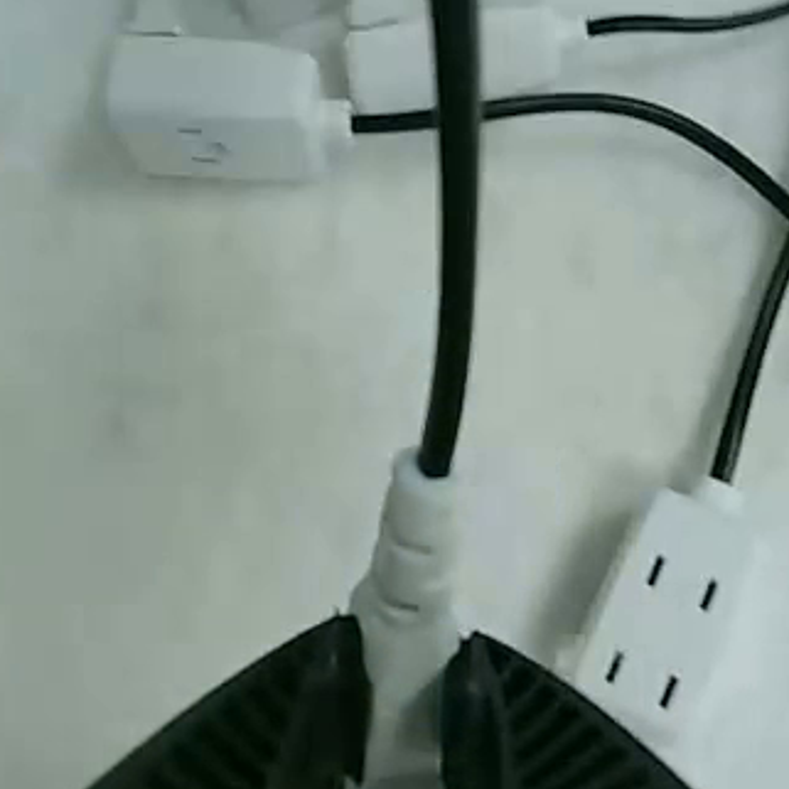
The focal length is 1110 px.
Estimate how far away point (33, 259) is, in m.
0.279
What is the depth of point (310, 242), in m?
0.276
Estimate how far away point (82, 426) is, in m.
0.270
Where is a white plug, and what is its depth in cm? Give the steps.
Location: (200, 106)
Opposite edges: (106, 102), (349, 117)
Size in pixels = sqrt((349 - 106)^2 + (117 - 102)^2) = 243 px
Actual size: about 5.7 cm
Distance from the camera = focal length * actual size / size in pixels = 1110 * 5.7 / 243 = 26.0 cm
